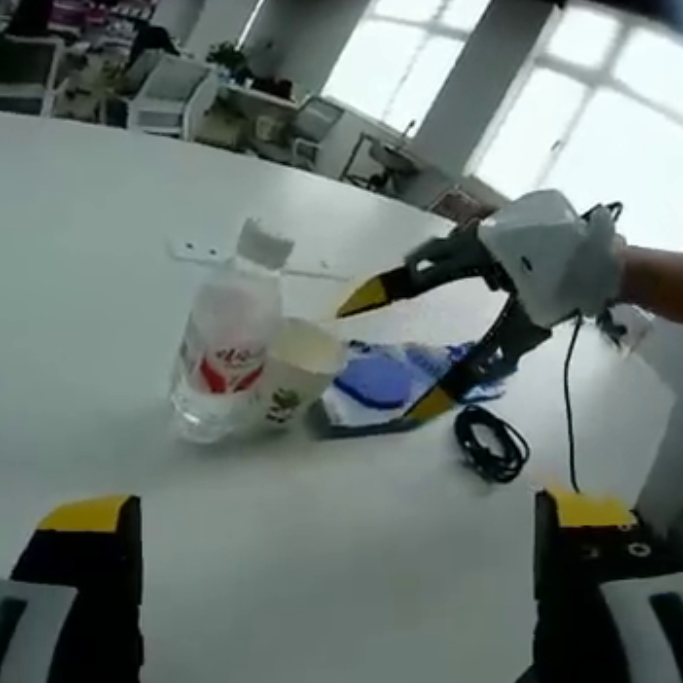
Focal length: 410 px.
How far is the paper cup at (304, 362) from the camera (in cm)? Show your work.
Real span: about 9.0 cm
Edge pixels: (275, 425), (320, 328)
Apparent span = sqrt((320 - 275)^2 + (425 - 328)^2) = 107 px
Distance from the camera = focal length * real span / apparent span = 410 * 9.0 / 107 = 34.5 cm
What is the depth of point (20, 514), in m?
0.17
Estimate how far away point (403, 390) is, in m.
0.46
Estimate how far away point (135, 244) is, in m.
0.48
